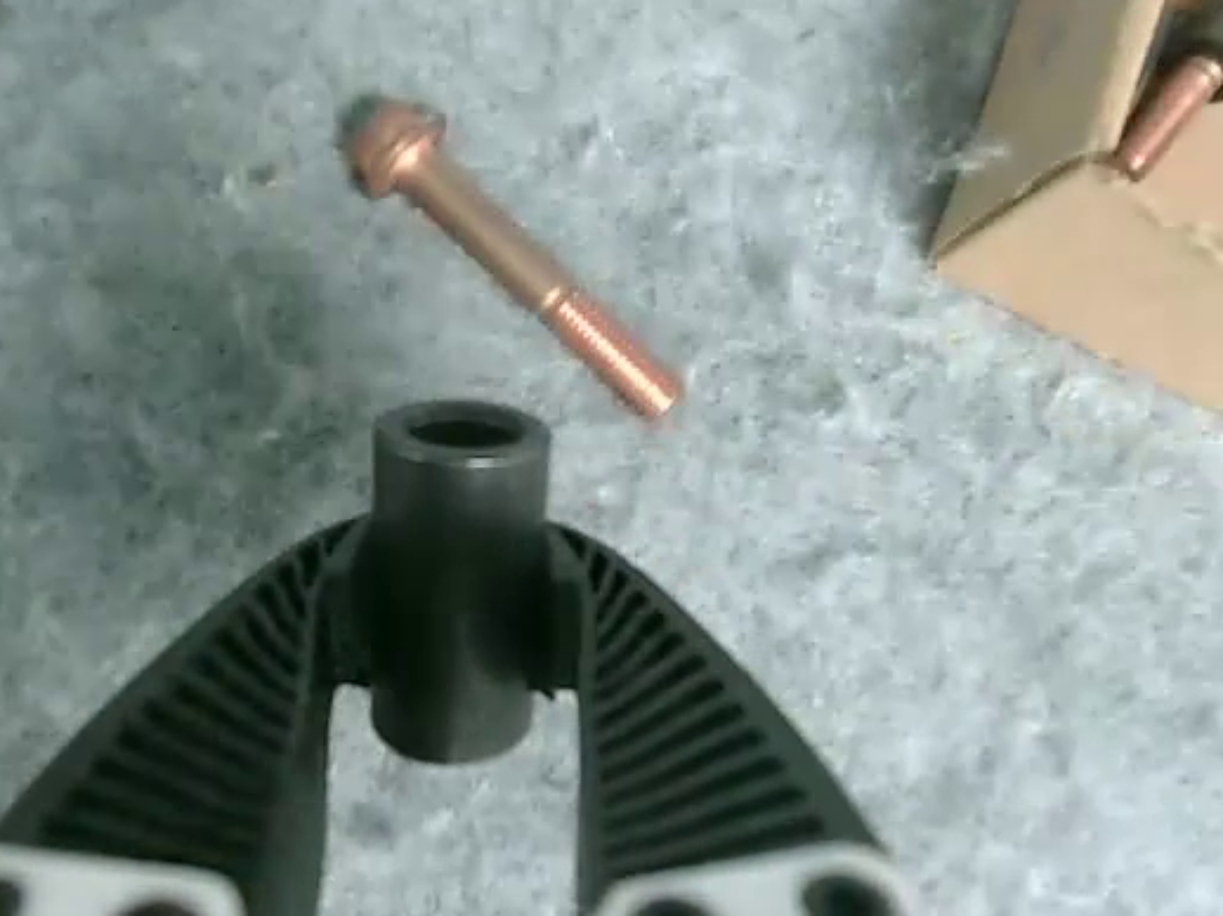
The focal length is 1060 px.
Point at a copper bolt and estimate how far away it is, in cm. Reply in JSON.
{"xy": [393, 138], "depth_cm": 18.4}
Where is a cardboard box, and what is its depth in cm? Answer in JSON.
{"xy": [1115, 265], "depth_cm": 17.6}
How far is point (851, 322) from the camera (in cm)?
19.8
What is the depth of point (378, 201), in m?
0.19
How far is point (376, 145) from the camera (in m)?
0.18
